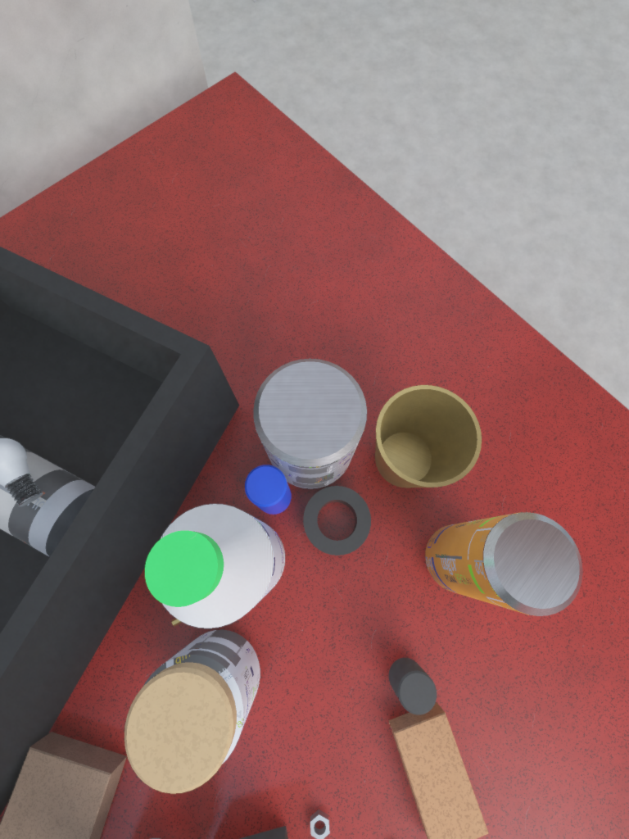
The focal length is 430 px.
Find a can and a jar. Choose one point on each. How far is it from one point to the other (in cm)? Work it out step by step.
Can: pixel (508, 562), depth ≈ 22.9 cm
Jar: pixel (192, 712), depth ≈ 23.0 cm
Difference in the image plane ≈ 18.6 cm
Depth difference = 23.0 - 22.9 = 0.1 cm
Straight-line distance = √(difference in the image plane² + depth difference²) = √(18.6² + 0.1²) = 18.6 cm
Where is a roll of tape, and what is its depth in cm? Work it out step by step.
Pixel: (356, 510)
Edges: (312, 496), (360, 544)
Apparent size = √((360 - 312)² + (544 - 496)²) = 68 px
Actual size ≈ 5.3 cm
Depth = focal length × actual size / apparent size = 430 × 5.3 / 68 = 33.5 cm
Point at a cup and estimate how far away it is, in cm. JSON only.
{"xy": [426, 438], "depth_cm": 37.6}
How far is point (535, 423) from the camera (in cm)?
39.1
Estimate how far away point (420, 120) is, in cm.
155.4
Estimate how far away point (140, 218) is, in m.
0.453
